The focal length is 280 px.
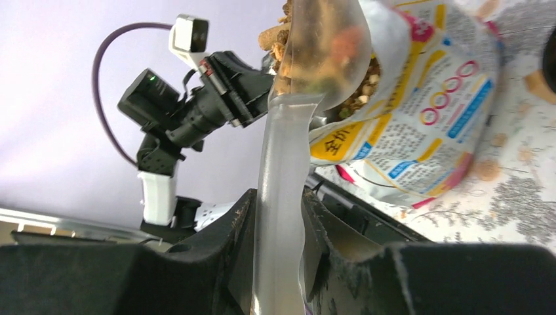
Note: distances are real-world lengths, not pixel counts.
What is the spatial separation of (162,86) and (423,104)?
31.9 centimetres

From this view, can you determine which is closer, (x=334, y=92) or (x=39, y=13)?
(x=334, y=92)

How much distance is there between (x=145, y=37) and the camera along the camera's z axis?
29.50 inches

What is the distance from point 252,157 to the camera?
892mm

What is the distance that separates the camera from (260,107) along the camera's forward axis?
37.1 cm

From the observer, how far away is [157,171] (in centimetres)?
45.8

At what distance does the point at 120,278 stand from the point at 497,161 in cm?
42.4

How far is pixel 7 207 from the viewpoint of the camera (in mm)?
732

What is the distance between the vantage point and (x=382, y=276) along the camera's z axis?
0.04 meters

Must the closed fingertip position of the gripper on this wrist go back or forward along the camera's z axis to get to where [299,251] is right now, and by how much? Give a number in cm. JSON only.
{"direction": "back", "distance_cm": 2.6}

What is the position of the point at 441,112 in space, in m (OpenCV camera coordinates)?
(0.167, -0.050, 0.292)

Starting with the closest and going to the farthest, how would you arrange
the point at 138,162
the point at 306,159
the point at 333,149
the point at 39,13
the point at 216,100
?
the point at 306,159
the point at 333,149
the point at 216,100
the point at 138,162
the point at 39,13

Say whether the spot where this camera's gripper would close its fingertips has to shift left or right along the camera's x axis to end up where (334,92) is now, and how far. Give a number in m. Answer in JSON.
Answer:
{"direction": "right", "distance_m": 0.027}

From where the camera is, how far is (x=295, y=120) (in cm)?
13.3

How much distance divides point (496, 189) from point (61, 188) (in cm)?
95.0

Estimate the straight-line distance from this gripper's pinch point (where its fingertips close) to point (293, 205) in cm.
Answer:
2.5

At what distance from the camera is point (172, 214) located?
23.26 inches

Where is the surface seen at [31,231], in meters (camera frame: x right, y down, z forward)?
(-0.657, 0.186, 0.740)

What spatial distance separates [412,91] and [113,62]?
75.3cm

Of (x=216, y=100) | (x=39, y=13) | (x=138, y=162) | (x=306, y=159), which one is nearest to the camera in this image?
(x=306, y=159)

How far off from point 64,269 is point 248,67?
368 mm

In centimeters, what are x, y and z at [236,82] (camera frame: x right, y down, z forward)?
(-5.7, -10.0, 36.3)

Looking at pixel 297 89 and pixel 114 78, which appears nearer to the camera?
pixel 297 89

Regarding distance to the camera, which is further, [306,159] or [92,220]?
[92,220]

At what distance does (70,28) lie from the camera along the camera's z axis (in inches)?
27.17

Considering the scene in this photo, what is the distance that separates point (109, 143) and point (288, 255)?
801 mm

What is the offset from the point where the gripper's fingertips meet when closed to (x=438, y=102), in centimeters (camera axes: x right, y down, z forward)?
(16.4, -7.8, 14.3)
